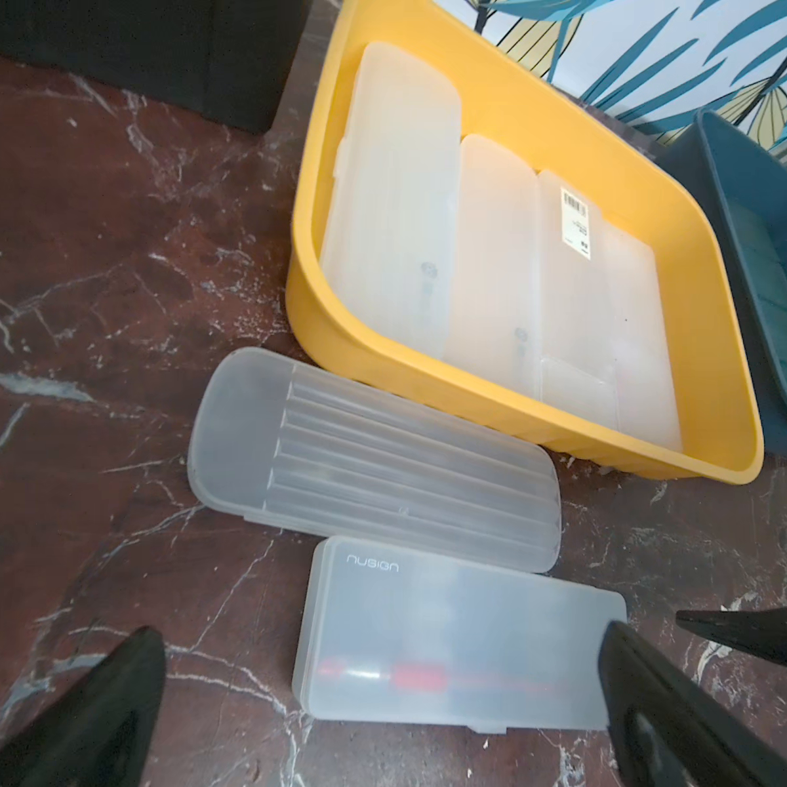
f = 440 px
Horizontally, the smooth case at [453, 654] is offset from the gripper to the right.
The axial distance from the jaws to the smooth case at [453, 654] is 77 mm.
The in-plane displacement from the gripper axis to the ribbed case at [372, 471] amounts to 4 mm left and 52 mm down.
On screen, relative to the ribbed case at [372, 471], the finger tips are lower.
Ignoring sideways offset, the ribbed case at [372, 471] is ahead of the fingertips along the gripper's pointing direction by 127 mm.
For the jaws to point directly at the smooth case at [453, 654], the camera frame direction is down.
